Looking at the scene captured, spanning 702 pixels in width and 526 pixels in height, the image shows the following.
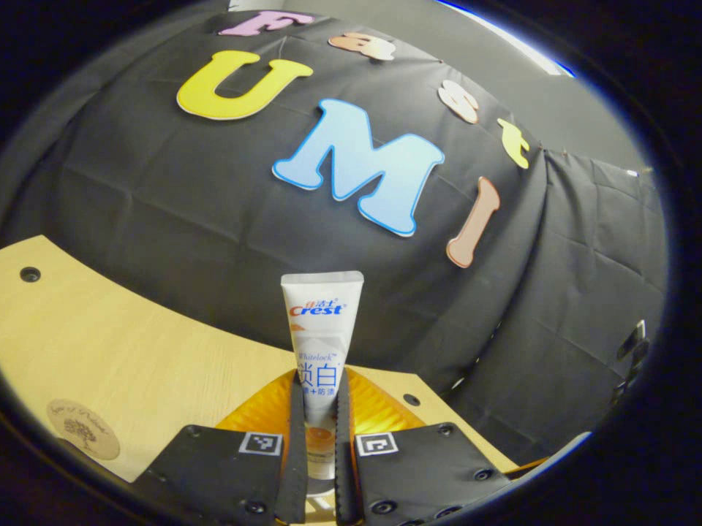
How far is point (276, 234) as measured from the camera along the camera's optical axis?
58.6 centimetres

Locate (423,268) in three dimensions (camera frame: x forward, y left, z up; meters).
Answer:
(0.737, -0.238, -0.019)

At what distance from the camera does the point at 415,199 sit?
675 millimetres

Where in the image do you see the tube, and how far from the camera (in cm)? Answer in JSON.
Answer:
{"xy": [321, 344], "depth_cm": 9.4}

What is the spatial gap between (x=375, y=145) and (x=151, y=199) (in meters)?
0.656

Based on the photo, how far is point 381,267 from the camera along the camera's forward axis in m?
0.688

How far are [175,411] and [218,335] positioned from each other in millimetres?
264

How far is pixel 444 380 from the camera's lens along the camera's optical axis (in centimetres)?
92.1

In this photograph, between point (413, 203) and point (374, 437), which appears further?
point (413, 203)

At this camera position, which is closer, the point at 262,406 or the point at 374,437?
the point at 374,437

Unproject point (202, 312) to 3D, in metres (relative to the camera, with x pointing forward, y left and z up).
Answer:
(0.533, 0.401, -0.153)

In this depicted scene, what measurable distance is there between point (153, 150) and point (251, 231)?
1.364 ft

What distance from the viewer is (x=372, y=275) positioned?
68.2 cm

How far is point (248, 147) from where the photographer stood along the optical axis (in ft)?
1.685

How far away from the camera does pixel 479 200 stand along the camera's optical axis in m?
0.757

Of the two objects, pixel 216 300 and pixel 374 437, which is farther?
pixel 216 300

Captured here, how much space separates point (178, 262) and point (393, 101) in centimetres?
87.6

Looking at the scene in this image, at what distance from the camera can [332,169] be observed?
60.1cm
